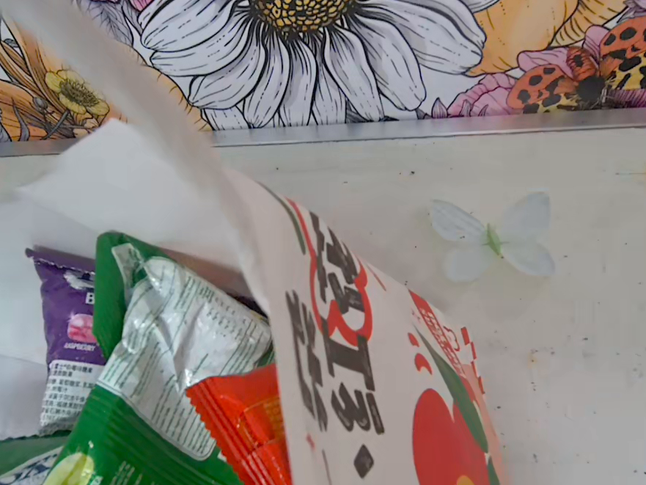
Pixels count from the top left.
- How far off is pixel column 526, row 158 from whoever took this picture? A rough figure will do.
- 467 millimetres.
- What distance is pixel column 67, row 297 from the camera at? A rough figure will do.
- 198 millimetres.
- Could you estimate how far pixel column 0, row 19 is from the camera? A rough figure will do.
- 512 millimetres.
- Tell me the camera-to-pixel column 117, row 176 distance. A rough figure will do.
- 150 millimetres.
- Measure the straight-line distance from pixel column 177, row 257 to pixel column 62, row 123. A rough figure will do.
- 523 millimetres.
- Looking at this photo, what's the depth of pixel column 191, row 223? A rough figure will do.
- 164 millimetres.
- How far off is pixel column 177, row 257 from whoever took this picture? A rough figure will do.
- 179 millimetres.
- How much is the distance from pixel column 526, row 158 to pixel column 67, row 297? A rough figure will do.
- 406 millimetres.
